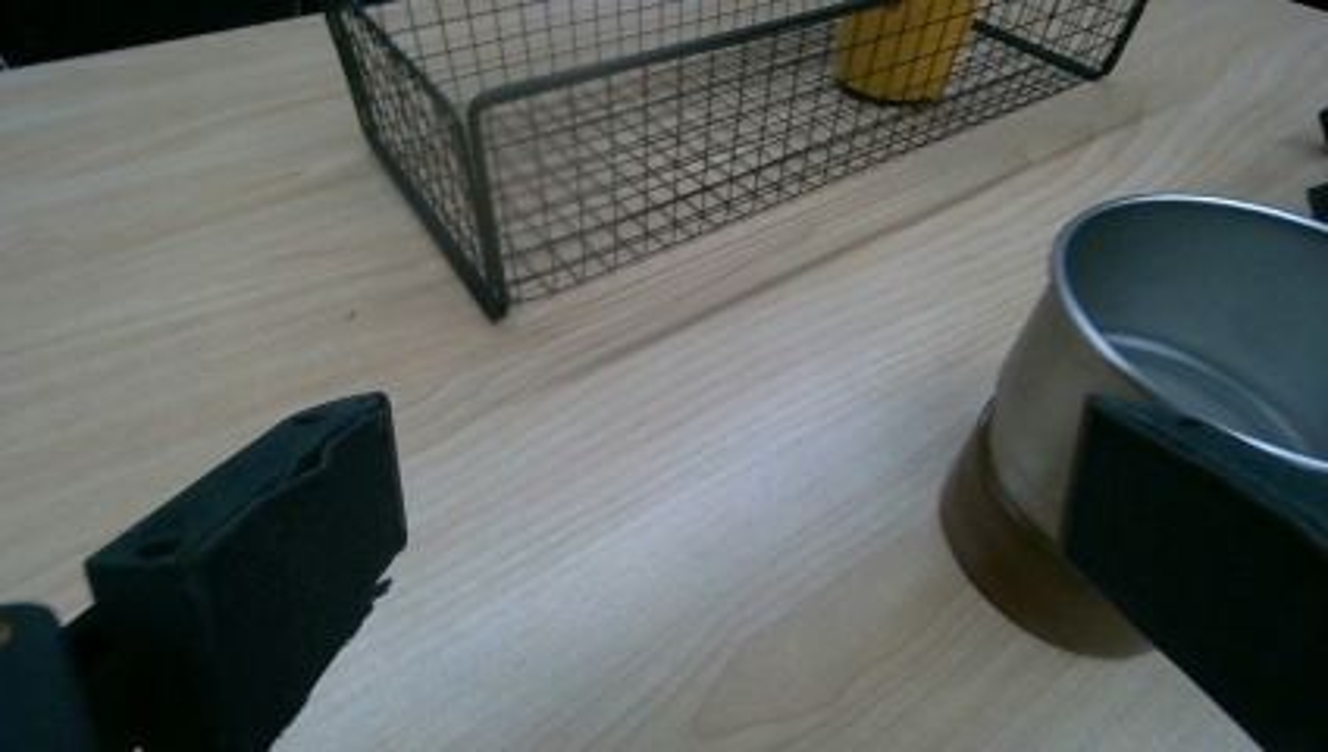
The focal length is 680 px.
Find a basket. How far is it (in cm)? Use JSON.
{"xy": [587, 126], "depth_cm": 33.2}
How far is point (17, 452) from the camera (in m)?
0.199
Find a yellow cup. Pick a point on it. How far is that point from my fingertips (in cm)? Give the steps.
Where the fingertips would meet: at (722, 421), depth ~ 11.4 cm
Yellow cup: at (900, 39), depth ~ 32.4 cm
Ahead = object depth - fingertip depth = 32.4 - 11.4 = 21.0 cm
Right of the fingertips ~ 10.4 cm
Down from the fingertips ~ -16.9 cm
Straight-line distance = sqrt(ahead**2 + right**2 + down**2) = sqrt(21.0**2 + 10.4**2 + (-16.9)**2) = 28.9 cm
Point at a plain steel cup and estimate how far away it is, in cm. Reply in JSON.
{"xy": [1179, 321], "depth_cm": 17.1}
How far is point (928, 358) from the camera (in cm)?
23.5
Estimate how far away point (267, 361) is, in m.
0.226
